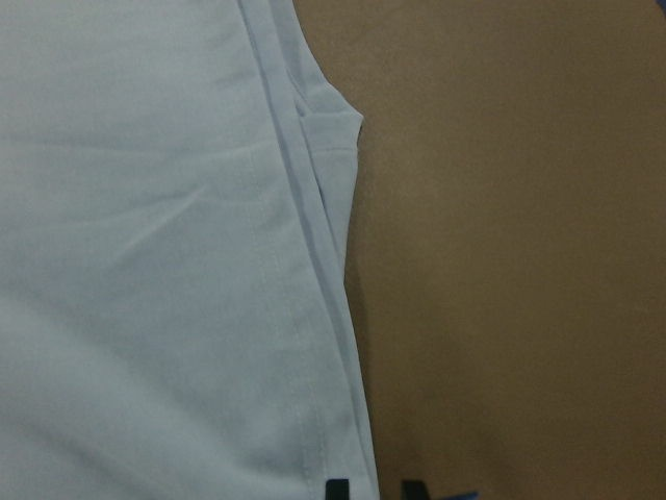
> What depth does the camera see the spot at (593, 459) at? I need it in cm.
It's about 17.6 centimetres away.
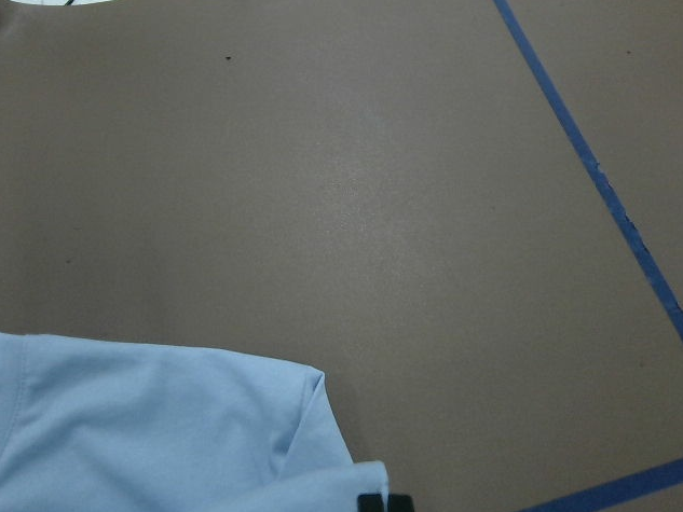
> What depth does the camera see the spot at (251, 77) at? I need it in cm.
It's about 34.8 centimetres away.
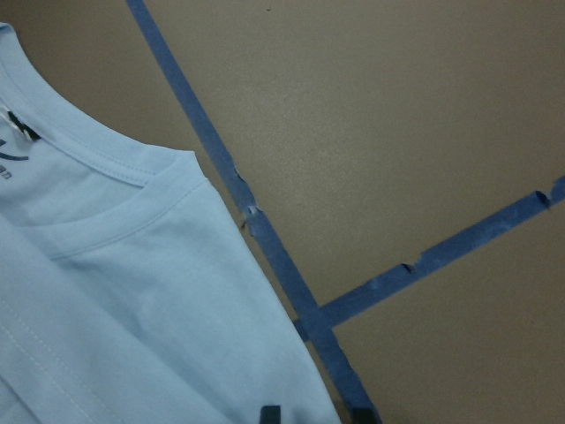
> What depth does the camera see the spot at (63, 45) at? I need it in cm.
It's about 25.3 centimetres away.
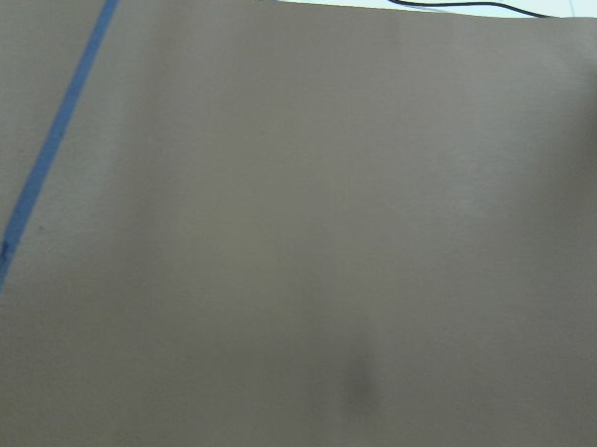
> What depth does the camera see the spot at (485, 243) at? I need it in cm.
It's about 24.3 centimetres away.
